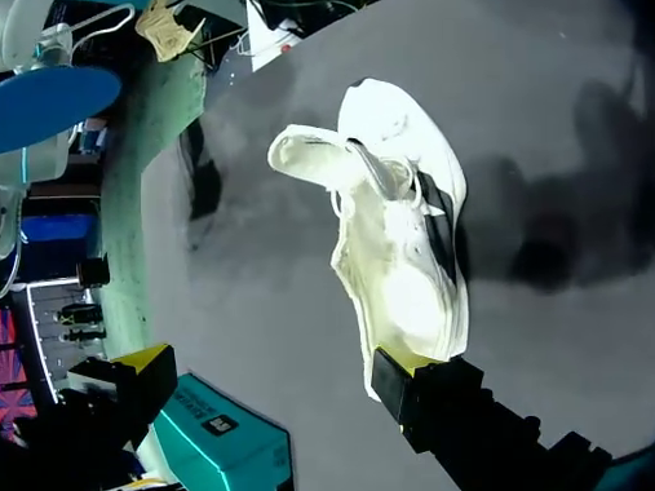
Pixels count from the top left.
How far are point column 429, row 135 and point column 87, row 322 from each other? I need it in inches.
Somewhere around 260.0 in.
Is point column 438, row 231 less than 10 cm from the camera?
No
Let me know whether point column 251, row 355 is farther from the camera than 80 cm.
No
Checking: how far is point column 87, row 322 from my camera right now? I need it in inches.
About 156.7 in.
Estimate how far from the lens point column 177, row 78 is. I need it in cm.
Point column 177, row 78 sits about 209.2 cm away.
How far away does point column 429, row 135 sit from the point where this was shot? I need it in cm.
Roughly 21.7 cm from the viewpoint.
